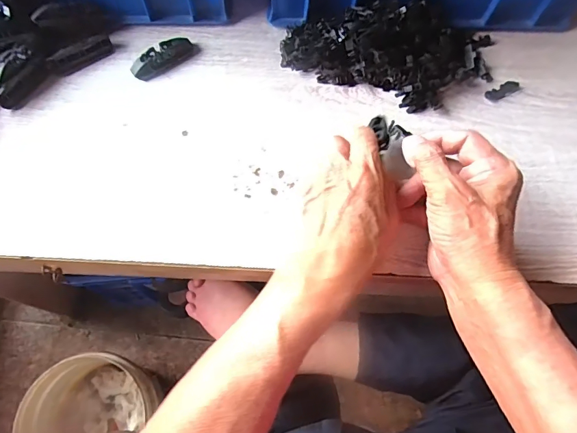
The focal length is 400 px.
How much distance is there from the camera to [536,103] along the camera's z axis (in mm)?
436

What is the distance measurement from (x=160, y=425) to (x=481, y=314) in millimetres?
239

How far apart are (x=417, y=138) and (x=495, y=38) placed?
221 mm

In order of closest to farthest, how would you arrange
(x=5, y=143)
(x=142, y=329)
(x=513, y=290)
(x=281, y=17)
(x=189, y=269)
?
1. (x=513, y=290)
2. (x=189, y=269)
3. (x=5, y=143)
4. (x=281, y=17)
5. (x=142, y=329)

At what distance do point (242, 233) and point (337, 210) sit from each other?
10.0 cm

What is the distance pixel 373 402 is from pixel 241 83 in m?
0.872

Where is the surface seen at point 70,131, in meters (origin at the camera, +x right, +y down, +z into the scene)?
(-0.227, -0.088, 0.399)

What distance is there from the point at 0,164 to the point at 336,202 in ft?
1.113

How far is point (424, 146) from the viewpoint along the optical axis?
31.4cm

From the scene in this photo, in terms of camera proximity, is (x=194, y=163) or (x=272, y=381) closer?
(x=272, y=381)

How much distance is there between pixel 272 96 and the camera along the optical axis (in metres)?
0.427

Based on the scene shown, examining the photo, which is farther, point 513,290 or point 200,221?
point 200,221

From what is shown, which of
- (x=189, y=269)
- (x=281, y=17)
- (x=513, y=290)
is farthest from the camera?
(x=281, y=17)

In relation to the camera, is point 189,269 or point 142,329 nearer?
point 189,269

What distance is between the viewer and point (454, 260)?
0.301 metres

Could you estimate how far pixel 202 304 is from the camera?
563 mm

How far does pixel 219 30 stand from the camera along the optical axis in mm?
453

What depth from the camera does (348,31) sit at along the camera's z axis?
42.0cm

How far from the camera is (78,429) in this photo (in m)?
0.875

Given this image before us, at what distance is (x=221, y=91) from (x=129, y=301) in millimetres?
751

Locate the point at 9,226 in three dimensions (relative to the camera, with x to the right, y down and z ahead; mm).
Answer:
(-263, 9, 357)

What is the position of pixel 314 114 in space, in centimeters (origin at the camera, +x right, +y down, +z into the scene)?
(2.6, -10.7, 42.2)

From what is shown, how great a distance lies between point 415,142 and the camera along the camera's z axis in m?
0.333
